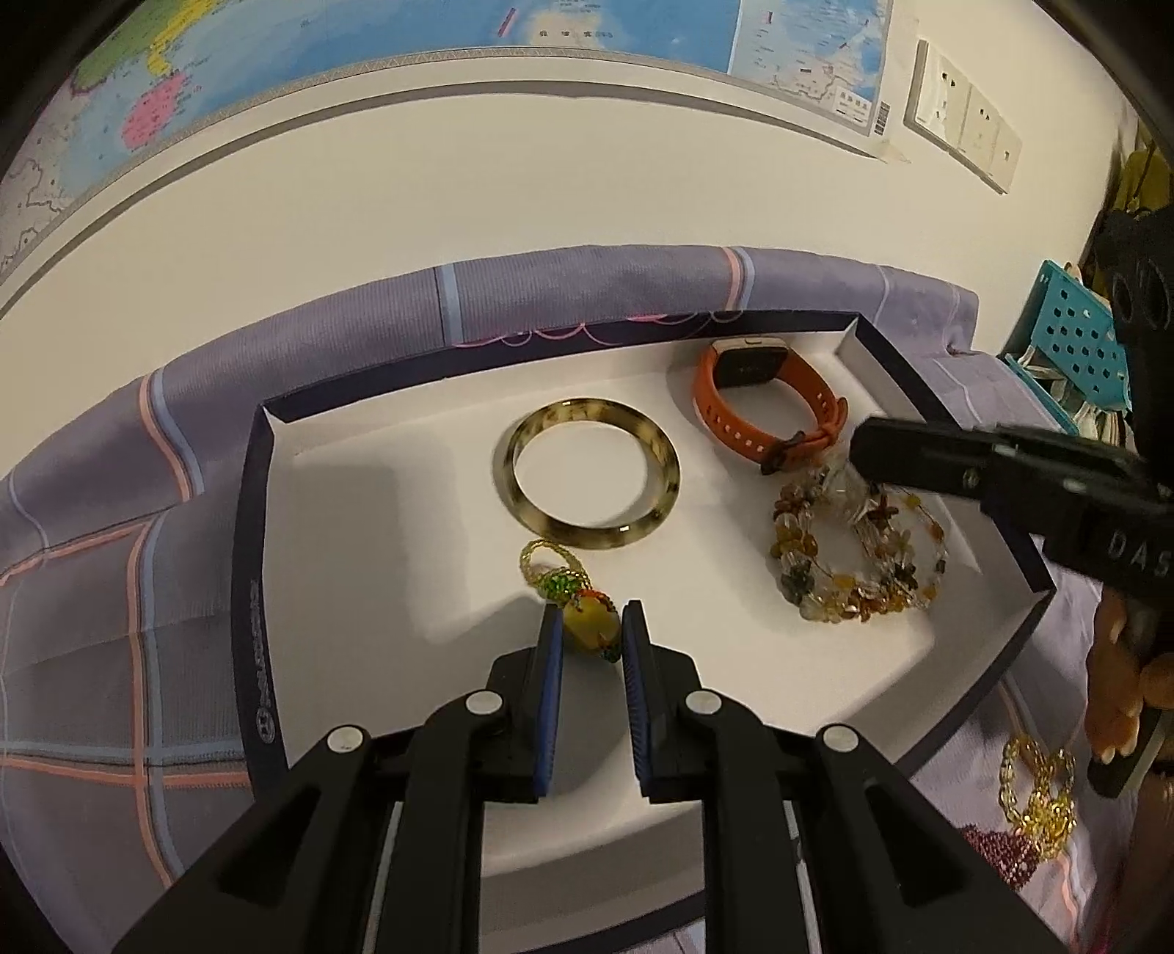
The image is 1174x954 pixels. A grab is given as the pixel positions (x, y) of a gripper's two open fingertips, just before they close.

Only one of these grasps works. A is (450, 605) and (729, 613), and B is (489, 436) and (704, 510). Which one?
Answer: B

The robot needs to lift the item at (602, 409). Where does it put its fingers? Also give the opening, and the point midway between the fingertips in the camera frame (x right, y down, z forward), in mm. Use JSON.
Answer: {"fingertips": [[478, 452], [705, 492]], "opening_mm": 84, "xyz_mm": [2, -12, 159]}

